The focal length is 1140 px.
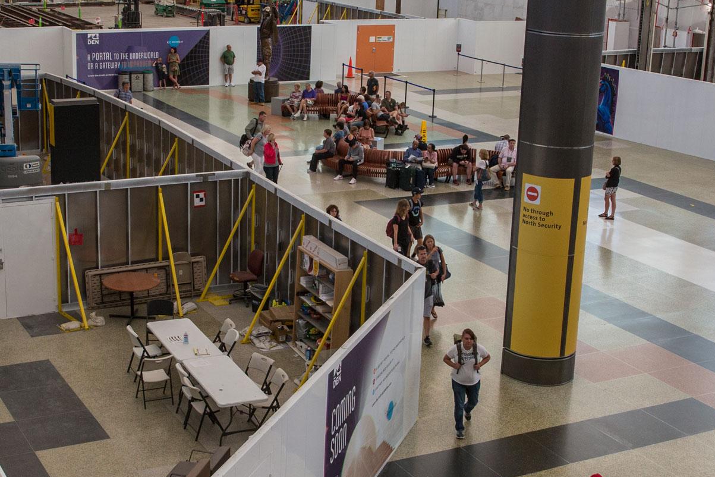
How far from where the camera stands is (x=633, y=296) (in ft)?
60.6

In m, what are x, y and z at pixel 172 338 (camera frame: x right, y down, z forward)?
(-2.29, 1.23, 13.91)

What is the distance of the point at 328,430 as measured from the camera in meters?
9.90

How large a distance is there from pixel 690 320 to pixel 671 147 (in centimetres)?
1414

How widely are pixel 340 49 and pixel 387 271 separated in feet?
86.7

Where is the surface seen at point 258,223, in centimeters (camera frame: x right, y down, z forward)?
(-154, -24, 1768)

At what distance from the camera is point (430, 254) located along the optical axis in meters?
16.1

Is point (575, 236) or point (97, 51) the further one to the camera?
point (97, 51)

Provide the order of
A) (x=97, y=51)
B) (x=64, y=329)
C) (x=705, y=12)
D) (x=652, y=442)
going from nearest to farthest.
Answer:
(x=652, y=442), (x=64, y=329), (x=97, y=51), (x=705, y=12)

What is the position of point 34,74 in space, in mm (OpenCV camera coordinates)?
(-8733, -4426, 30497)

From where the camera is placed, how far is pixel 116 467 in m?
12.0

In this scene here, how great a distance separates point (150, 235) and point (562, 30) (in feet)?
23.8

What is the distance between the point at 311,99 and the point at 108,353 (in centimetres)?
1933

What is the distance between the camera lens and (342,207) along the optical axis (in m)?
23.6

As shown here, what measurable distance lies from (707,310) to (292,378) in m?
7.05

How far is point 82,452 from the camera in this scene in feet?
40.5

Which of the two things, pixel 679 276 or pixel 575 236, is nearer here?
pixel 575 236

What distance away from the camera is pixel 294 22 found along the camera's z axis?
4566 cm

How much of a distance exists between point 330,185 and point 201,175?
7940mm

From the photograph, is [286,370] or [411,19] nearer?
[286,370]

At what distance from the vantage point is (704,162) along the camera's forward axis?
96.2 ft

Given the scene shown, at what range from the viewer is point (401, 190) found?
25275 millimetres

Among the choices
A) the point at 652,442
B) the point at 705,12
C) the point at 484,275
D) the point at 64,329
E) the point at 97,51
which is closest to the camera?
the point at 652,442
